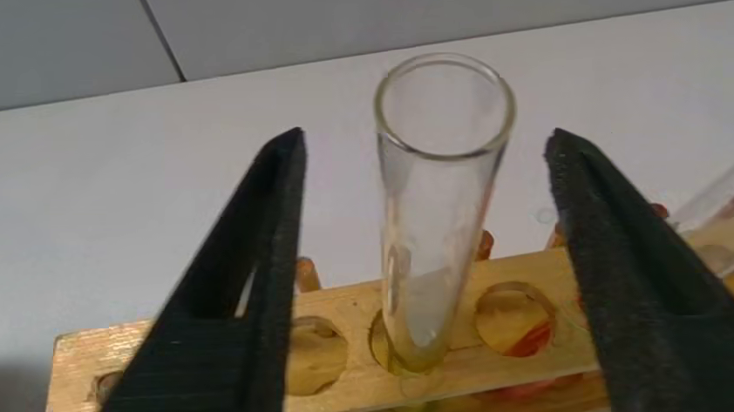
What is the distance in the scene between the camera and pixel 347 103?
1.075 feet

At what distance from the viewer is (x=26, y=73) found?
1.059 ft

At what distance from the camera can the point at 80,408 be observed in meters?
0.160

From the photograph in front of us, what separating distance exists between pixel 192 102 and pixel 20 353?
0.518 ft

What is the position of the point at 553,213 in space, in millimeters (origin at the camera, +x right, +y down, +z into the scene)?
(94, 4, 280)

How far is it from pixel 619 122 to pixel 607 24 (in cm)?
8.0

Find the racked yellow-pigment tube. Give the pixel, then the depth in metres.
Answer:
(437, 203), 0.080 metres

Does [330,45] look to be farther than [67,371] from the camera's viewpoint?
Yes

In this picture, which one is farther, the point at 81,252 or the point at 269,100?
the point at 269,100

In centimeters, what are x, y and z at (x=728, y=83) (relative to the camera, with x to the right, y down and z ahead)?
(21.1, -7.2, 31.6)

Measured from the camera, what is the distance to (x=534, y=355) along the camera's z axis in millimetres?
158

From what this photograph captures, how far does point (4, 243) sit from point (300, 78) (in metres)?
0.181

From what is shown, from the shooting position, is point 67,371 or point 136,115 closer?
point 67,371

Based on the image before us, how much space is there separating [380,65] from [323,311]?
0.212m

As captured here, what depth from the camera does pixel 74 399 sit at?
16.1cm

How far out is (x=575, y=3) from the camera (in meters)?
0.336

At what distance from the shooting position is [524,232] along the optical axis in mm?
276

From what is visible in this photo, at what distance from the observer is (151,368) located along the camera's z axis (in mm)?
70
